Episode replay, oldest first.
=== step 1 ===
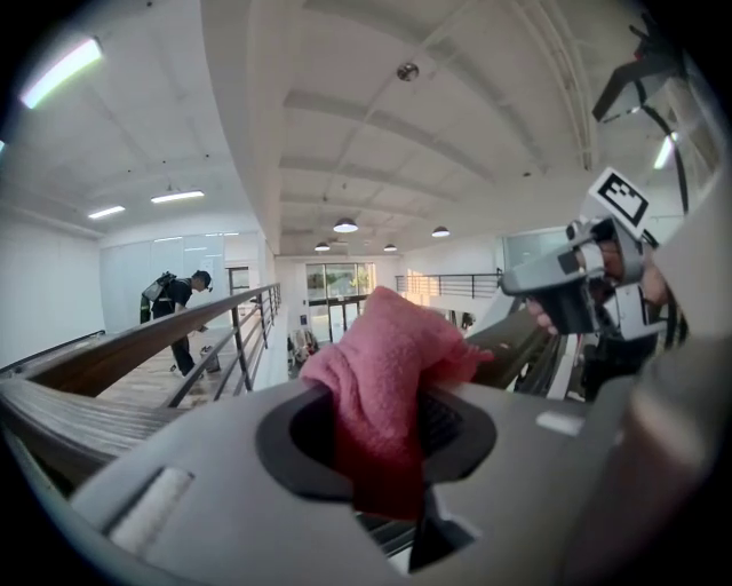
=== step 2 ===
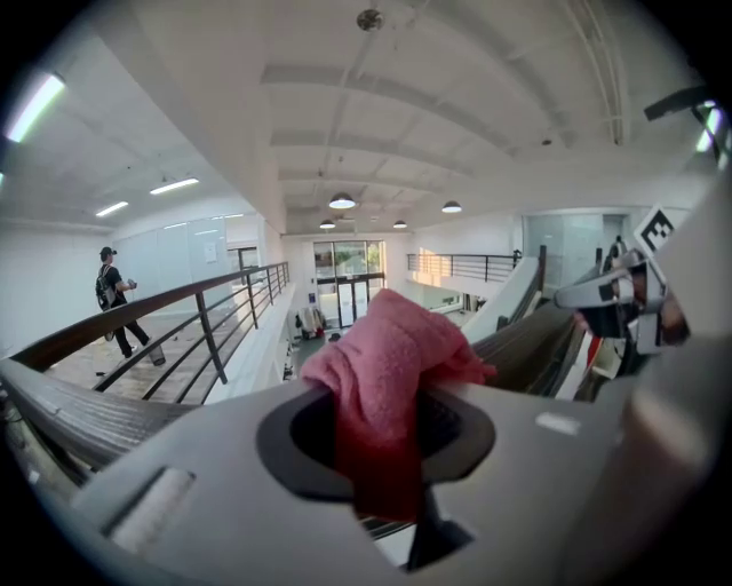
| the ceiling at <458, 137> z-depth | 9.4 ft |
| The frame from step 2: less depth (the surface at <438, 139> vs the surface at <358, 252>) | the surface at <438, 139> |
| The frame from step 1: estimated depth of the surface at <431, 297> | 22.8 ft |
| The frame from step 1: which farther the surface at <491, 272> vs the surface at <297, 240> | the surface at <297, 240> |
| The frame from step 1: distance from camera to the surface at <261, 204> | 6.7 ft |
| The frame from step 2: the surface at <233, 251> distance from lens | 19.5 ft |
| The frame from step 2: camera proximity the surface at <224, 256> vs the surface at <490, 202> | the surface at <224, 256> |
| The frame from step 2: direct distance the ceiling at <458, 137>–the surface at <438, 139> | 1.5 ft |
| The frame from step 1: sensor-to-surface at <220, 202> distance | 9.9 ft |
